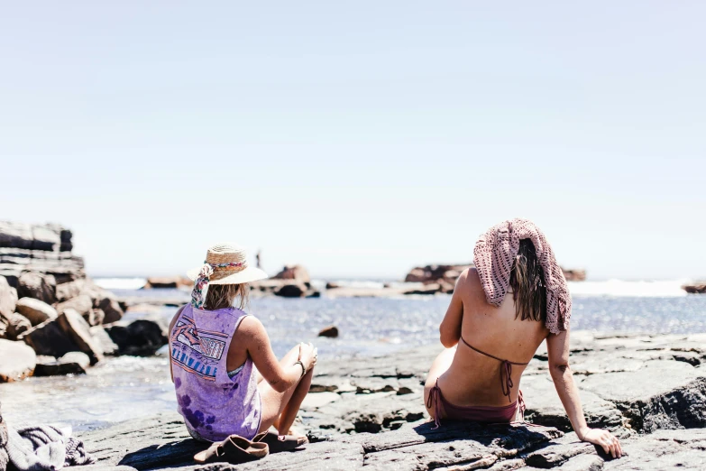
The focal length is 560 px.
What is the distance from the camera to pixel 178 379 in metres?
3.65

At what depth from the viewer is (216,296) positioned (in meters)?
3.56

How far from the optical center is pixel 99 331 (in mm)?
14102

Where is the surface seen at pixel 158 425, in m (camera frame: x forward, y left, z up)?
(5.08, 1.76, -1.72)

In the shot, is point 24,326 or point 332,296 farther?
point 332,296

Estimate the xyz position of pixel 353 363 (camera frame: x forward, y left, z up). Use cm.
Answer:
(1028, 0, -234)

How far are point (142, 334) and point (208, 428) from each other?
11800 millimetres

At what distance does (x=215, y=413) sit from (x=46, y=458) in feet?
3.12

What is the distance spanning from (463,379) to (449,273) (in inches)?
2551

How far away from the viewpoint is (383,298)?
4984 cm

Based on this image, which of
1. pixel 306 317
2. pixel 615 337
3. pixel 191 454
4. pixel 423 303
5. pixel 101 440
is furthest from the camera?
pixel 423 303

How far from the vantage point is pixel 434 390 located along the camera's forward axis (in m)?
3.98

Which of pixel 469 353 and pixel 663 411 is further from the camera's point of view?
pixel 663 411

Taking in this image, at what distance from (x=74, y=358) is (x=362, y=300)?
115 ft

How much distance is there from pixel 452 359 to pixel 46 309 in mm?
10828

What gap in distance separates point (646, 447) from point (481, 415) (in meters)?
1.08

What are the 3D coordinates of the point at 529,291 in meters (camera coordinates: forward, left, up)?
(3.59, -1.13, -0.36)

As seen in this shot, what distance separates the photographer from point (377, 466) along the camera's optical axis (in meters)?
3.24

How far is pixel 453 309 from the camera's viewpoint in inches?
147

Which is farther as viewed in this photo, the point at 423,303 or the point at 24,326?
the point at 423,303

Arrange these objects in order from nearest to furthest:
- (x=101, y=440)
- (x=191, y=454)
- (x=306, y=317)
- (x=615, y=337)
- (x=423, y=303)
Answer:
(x=191, y=454) < (x=101, y=440) < (x=615, y=337) < (x=306, y=317) < (x=423, y=303)

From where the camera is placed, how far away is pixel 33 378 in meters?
9.69

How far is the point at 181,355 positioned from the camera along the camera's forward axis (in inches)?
141
